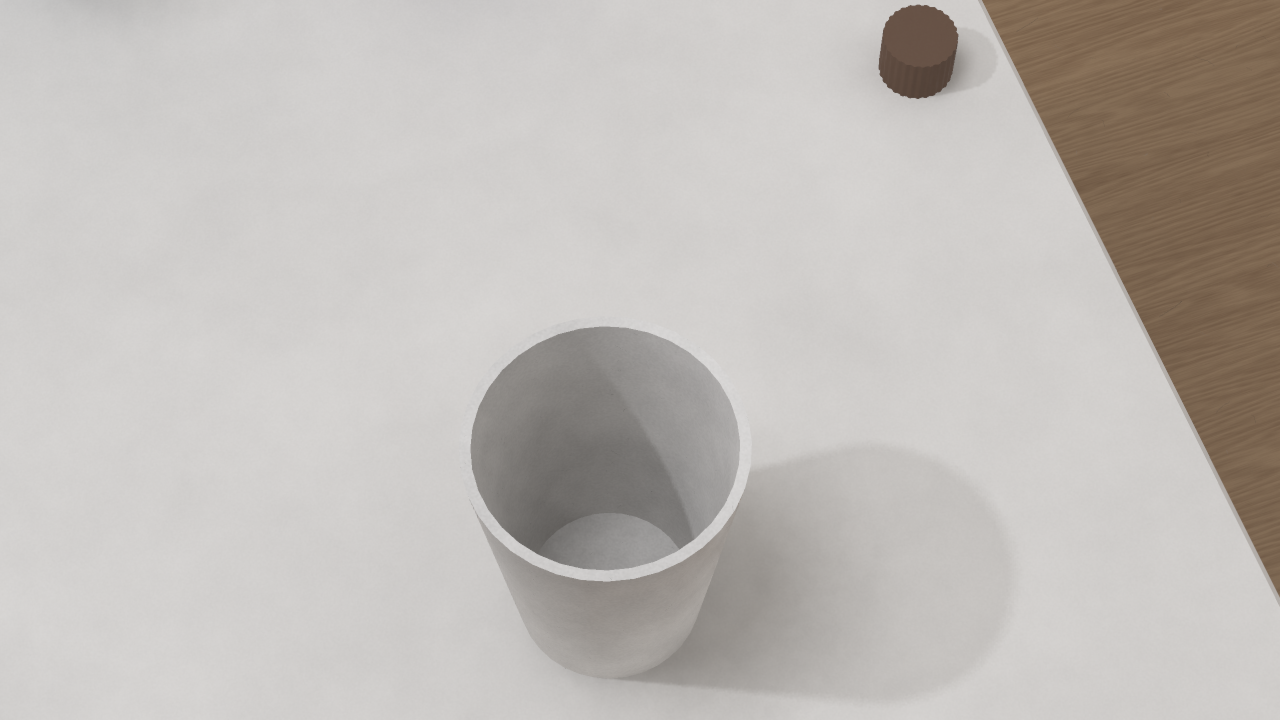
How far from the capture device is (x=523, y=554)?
0.690 meters

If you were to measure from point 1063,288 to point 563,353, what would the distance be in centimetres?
18.7

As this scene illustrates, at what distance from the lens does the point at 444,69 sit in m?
0.874

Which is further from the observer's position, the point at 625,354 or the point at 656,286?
the point at 656,286

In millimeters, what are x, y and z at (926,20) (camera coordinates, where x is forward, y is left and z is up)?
(861, -90, 106)

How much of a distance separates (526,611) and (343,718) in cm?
6.7

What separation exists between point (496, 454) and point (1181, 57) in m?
1.037

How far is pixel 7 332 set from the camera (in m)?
0.831

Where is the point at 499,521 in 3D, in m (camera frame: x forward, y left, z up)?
(0.743, 0.038, -0.044)

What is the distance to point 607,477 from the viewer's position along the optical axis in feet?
2.568

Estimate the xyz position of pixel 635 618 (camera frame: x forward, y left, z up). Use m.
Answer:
(0.723, 0.001, -0.068)

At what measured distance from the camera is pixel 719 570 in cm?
79.5

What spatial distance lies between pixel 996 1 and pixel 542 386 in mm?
1021

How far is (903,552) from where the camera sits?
0.798 metres

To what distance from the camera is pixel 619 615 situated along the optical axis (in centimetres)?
71.8

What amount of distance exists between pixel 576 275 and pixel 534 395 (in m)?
0.111

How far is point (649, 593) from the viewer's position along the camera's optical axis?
0.704 meters

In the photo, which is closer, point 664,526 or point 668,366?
point 668,366

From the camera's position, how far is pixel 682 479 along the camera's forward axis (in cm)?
76.6

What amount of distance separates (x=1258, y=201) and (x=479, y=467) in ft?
3.319

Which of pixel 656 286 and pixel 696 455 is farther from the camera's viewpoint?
pixel 656 286
